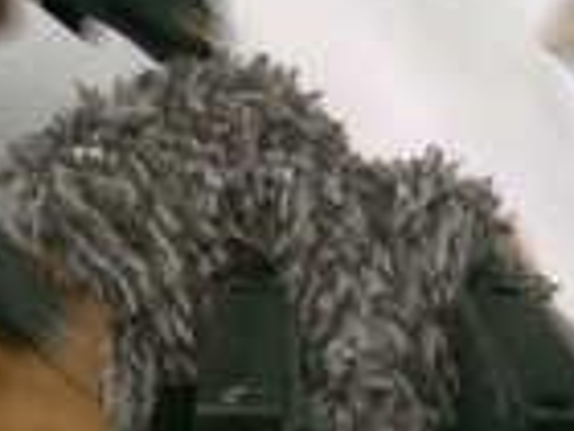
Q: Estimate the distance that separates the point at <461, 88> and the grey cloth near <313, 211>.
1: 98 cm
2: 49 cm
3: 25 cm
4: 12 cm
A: 3: 25 cm
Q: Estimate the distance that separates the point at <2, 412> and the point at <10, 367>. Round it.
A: 1 cm
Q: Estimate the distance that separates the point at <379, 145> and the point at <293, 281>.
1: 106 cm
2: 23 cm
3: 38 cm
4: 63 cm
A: 2: 23 cm
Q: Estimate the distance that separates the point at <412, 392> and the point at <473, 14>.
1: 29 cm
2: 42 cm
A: 1: 29 cm
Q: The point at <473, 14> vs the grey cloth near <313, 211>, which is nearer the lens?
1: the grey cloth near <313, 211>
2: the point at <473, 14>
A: 1: the grey cloth near <313, 211>
